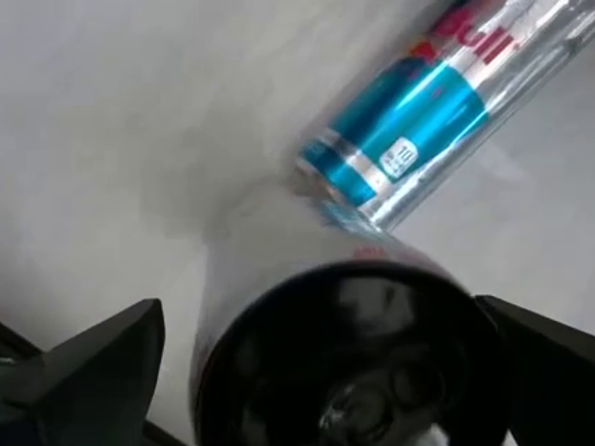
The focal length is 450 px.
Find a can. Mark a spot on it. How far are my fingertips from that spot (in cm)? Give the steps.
Where the fingertips would meet: pixel (317, 324), depth: about 10.9 cm
Can: pixel (446, 92), depth: about 17.1 cm
Ahead = object depth - fingertip depth = 17.1 - 10.9 = 6.2 cm
Right of the fingertips: about 5.5 cm
Down from the fingertips: about -7.8 cm
Distance = sqrt(ahead^2 + right^2 + down^2) = sqrt(6.2^2 + 5.5^2 + (-7.8)^2) = 11.4 cm
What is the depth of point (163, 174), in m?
0.21
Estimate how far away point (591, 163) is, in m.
0.24
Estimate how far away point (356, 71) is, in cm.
21.4
